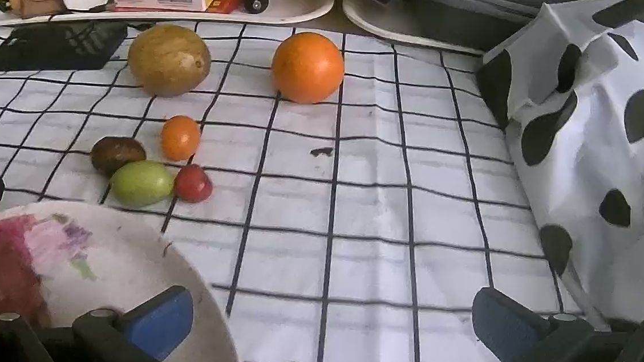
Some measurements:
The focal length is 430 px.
How wide does the small orange fruit seen at (309, 66) measure? Report lengths in mm. Roughly 51mm
Depth reading at the small red fruit seen at (191, 182)? Report lengths in mm. Roughly 233mm
